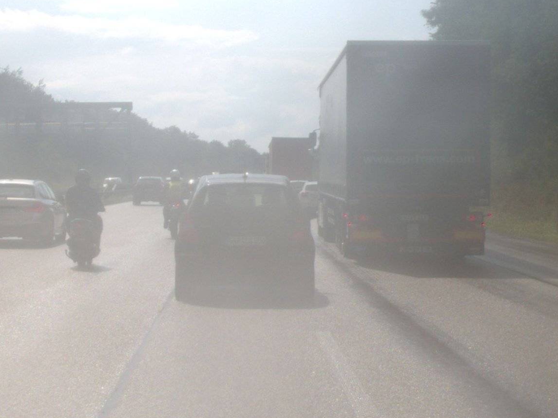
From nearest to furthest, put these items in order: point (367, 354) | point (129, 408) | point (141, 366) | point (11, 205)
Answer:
point (129, 408)
point (141, 366)
point (367, 354)
point (11, 205)

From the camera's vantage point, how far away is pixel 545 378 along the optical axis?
12906 millimetres

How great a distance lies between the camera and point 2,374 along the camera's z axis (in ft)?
41.9

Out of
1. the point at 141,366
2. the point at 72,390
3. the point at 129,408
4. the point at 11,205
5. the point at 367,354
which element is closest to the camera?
the point at 129,408

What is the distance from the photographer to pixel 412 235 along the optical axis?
29.4 meters

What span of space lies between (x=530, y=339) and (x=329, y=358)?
2.90 metres

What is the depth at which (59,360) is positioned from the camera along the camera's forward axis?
13.9 m

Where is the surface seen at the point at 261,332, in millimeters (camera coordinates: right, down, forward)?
(-166, 1208, 16472)

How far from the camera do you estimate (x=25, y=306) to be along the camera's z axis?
63.3 ft

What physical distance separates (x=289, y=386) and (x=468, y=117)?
1770 cm

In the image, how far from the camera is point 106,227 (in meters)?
27.7

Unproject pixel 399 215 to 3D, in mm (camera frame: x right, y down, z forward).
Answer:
(2373, 126, 32844)

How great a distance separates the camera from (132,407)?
11029mm

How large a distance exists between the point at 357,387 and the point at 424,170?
17468 millimetres

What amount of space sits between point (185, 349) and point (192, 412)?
4.10 meters

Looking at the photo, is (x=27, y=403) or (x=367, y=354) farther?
(x=367, y=354)

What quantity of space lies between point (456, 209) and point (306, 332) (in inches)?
530

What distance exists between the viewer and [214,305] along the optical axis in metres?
19.8

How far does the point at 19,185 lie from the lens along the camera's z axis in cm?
3574

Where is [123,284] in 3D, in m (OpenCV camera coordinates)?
(-2.15, 1.03, 23.03)

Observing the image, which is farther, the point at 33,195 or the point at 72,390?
the point at 33,195

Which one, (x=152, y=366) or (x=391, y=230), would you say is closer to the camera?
(x=152, y=366)

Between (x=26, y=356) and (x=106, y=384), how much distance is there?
6.01 feet
